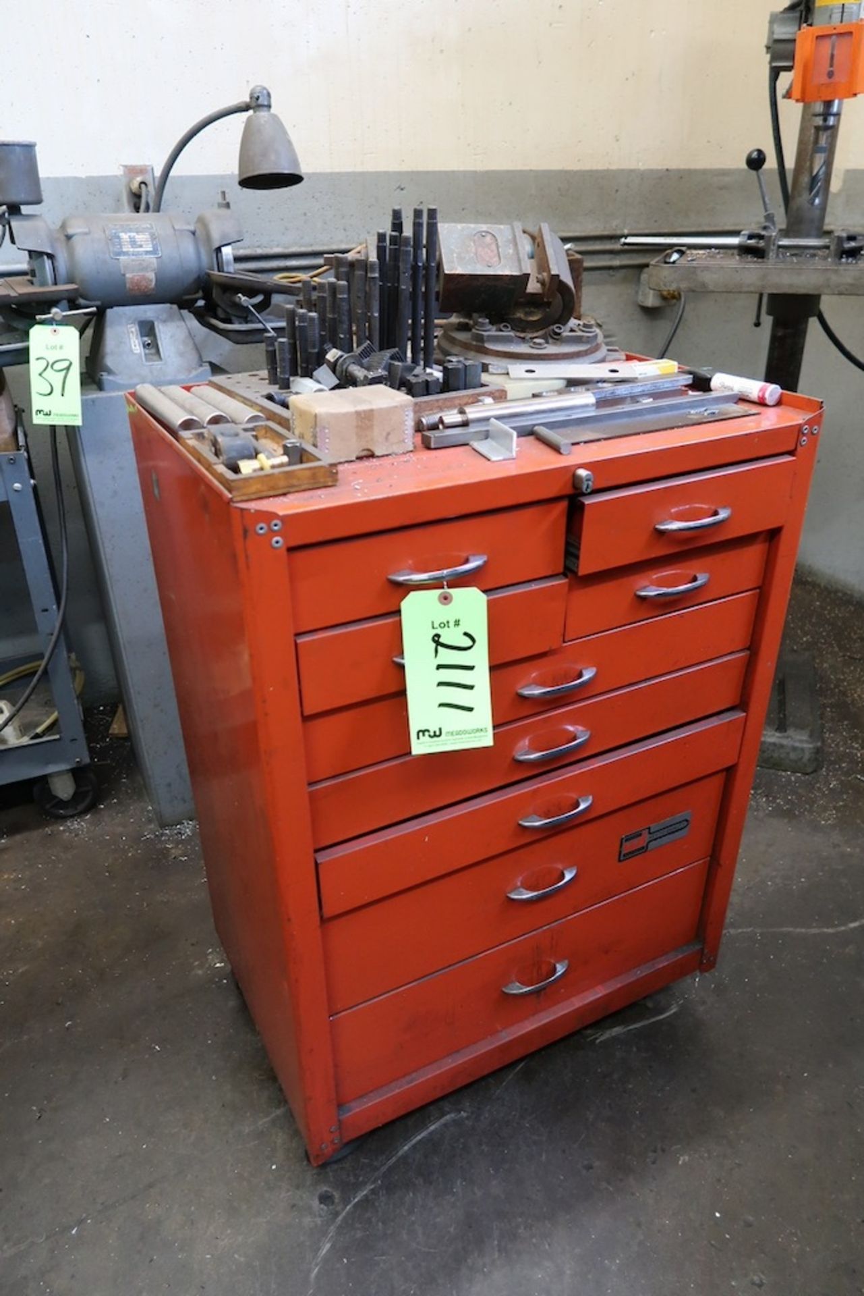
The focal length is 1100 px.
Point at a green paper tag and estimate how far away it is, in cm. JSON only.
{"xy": [447, 669], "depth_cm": 112.8}
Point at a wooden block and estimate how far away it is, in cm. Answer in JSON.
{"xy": [355, 422], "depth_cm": 110.7}
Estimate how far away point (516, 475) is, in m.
1.10
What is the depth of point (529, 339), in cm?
141.9
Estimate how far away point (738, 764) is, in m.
1.48
